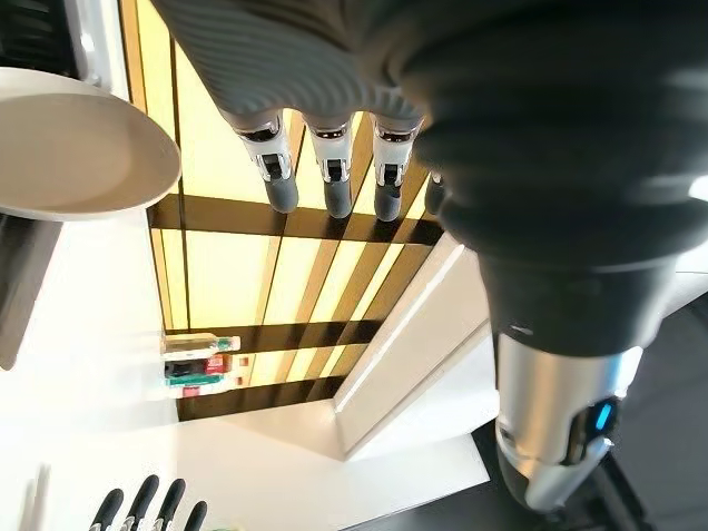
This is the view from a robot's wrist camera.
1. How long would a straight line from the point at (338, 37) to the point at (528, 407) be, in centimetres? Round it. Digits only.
9
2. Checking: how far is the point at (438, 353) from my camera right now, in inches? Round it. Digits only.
37
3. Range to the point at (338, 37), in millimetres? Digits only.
70
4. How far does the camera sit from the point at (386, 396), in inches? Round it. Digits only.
47
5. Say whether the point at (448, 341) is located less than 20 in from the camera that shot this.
Nope.
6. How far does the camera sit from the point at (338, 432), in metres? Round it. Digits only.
1.51
